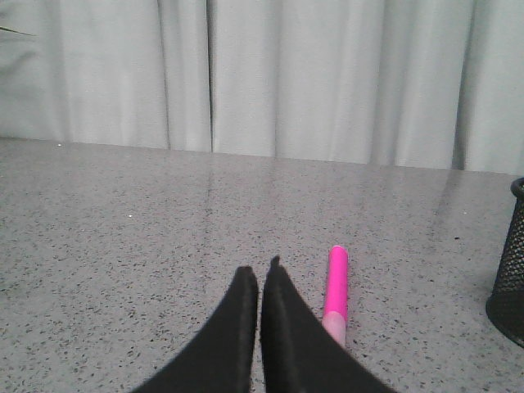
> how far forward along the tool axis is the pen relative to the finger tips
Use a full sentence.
Measured along the approach axis, the fingertips are short of the pen by 12.3 cm.
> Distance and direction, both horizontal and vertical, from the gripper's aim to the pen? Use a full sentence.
The lateral and vertical move bringing the gripper in line with the pen is 5.0 cm right and 10.0 cm down.
